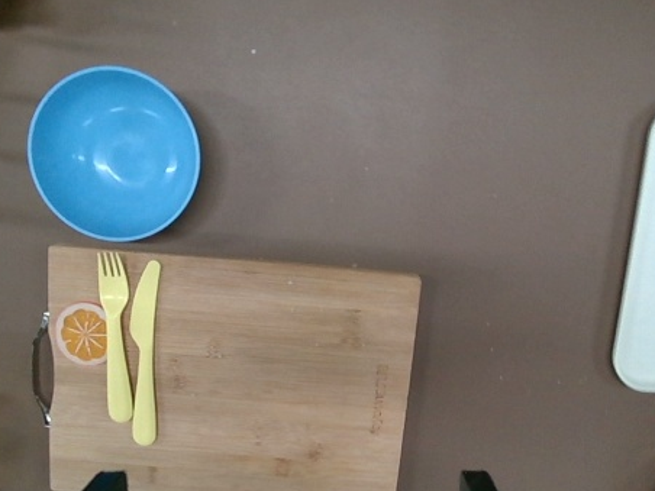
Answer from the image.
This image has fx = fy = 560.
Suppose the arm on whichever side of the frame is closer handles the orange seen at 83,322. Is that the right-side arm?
No.

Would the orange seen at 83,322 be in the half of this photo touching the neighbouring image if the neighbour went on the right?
No.

